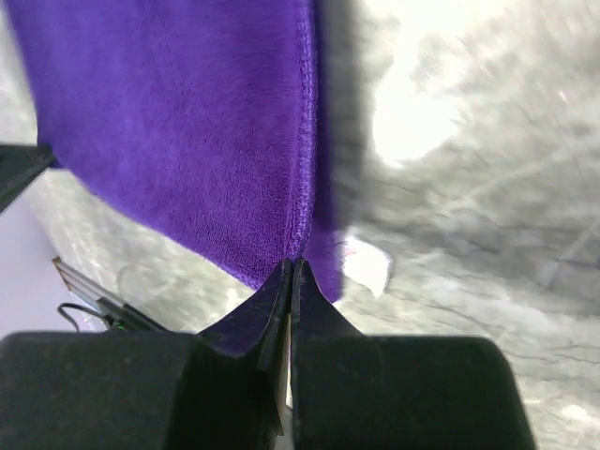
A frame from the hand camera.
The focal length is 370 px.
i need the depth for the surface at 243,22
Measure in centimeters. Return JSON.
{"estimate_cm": 15.2}
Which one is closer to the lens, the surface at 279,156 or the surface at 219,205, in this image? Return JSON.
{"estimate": "surface at 279,156"}
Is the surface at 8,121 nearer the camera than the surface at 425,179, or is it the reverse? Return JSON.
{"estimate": "surface at 425,179"}
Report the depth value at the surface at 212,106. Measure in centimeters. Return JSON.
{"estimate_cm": 18.6}
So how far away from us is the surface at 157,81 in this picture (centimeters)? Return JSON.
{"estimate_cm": 20.6}
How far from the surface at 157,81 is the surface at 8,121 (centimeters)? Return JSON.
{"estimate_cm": 37.5}
